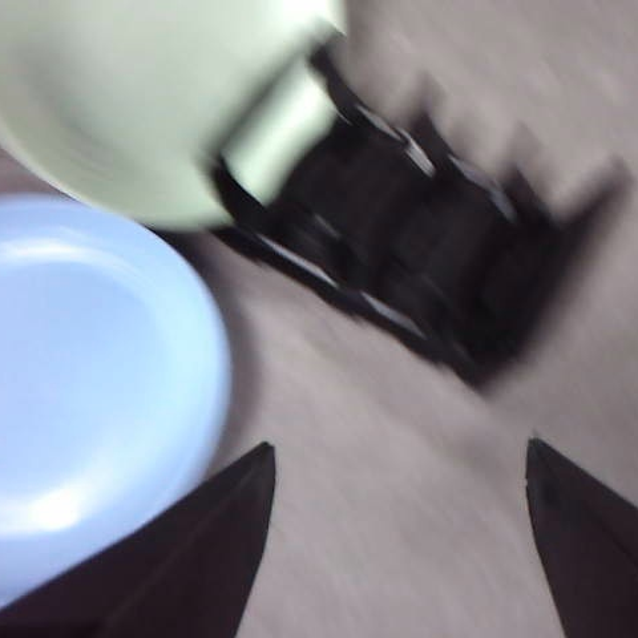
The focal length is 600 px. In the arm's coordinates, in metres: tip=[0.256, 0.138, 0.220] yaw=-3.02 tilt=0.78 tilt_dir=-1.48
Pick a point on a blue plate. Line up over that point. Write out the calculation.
Blue plate: pixel (72, 386)
Going straight down, the gripper lands at: (381, 528)
Offset right in the image ≈ -0.158 m
Offset up in the image ≈ 0.065 m
Image right, in the arm's axes = (cos(yaw), sin(yaw)) = (cos(-3.02), sin(-3.02)) = (-0.993, -0.121)
Image up, in the arm's axes = (-sin(yaw), cos(yaw)) = (0.121, -0.993)
Move = offset right · image right + offset up · image up = -0.158 · (-0.993, -0.121) + 0.065 · (0.121, -0.993) = (0.165, -0.045) m
Goal = tip + move = (0.256, 0.138) + (0.165, -0.045) = (0.421, 0.093) m
Length of the move = √(0.165² + (-0.045)²) = 0.171 m
Lined up before moving (within 0.02 m)? 0.171 ≥ 0.02, so no
